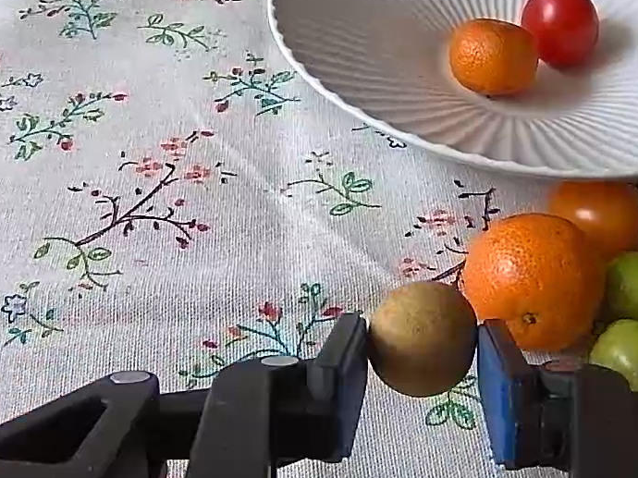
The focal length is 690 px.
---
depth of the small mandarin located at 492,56 ~26.5 centimetres
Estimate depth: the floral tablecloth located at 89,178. ~23.3 centimetres
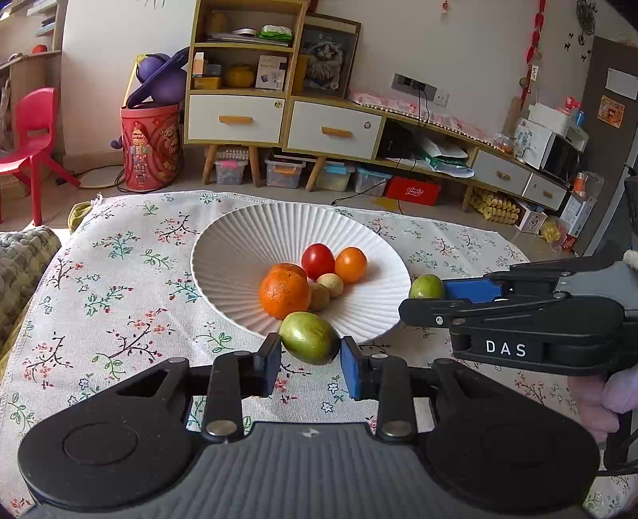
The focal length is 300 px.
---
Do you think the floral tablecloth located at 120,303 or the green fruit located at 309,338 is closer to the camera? the green fruit
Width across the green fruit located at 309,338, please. ~3.3 centimetres
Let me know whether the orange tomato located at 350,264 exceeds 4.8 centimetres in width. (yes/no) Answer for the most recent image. no
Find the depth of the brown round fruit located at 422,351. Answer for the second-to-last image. ~14.2 centimetres
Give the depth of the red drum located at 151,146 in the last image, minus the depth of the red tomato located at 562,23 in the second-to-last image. 67.0 centimetres
